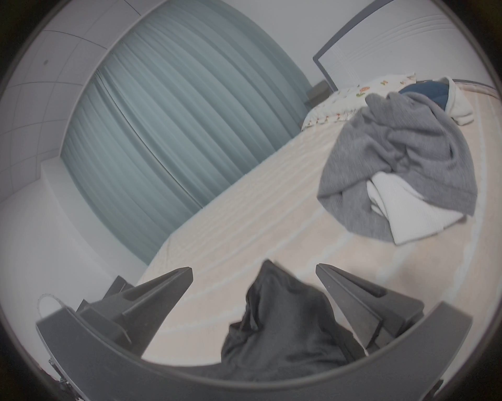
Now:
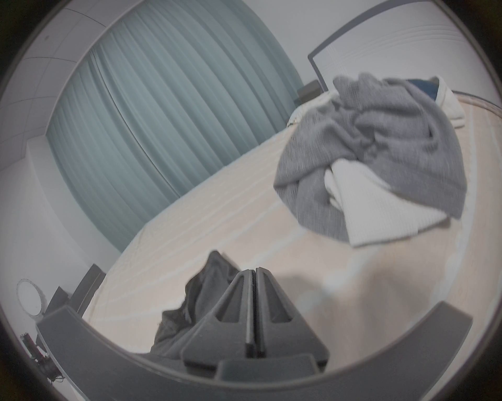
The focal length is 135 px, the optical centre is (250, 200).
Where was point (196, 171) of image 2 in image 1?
[215, 181]
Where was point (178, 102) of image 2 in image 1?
[192, 115]
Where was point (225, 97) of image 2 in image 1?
[237, 106]
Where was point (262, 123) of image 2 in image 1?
[276, 128]
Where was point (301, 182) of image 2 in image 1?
[345, 192]
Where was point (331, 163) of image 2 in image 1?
[372, 175]
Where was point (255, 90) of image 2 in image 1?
[266, 96]
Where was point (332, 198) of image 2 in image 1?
[374, 206]
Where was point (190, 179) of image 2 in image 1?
[210, 189]
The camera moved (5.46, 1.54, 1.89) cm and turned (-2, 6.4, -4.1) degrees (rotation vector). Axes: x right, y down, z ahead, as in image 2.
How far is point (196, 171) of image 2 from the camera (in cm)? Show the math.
Match in image 1: (215, 181)
Lens distortion: small
Corrected for the turn = (215, 181) rotated by (2, -6.4, 4.1) degrees = (200, 172)
Parallax in x = 200 - 196 = 4 px, too small to triangulate
Estimated depth: about 129.0 cm
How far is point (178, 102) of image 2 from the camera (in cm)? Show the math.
Match in image 1: (192, 115)
Lens distortion: too large to triangulate
Estimated depth: about 98.3 cm
